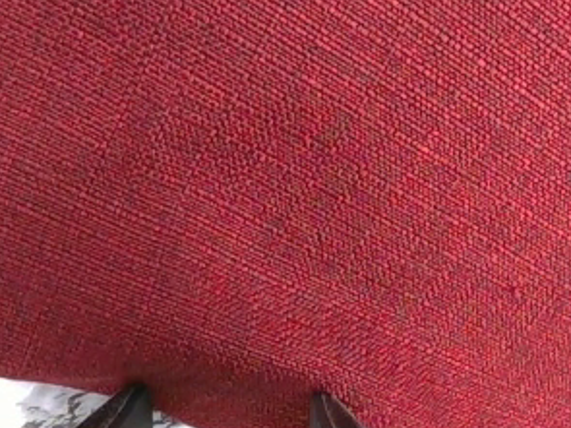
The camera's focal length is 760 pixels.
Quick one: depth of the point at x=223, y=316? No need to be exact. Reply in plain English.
The camera sees the point at x=223, y=316 at a depth of 0.14m.

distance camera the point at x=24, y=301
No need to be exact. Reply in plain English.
Looking through the camera, the point at x=24, y=301 is about 0.13m away.

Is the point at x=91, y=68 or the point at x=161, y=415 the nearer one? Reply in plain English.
Between the point at x=161, y=415 and the point at x=91, y=68, the nearer to the camera turns out to be the point at x=91, y=68.

